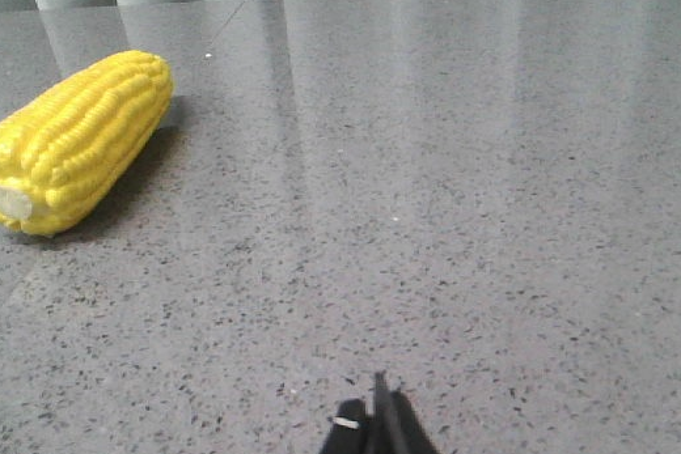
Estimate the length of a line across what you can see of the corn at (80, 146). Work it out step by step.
Real size ≈ 5.7 cm
Endpoints: (44, 92), (109, 189)
Size in the image = √((109 − 44)² + (189 − 92)²) = 117 px
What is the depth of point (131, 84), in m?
0.332
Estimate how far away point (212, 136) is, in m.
0.374
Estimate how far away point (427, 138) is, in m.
0.354
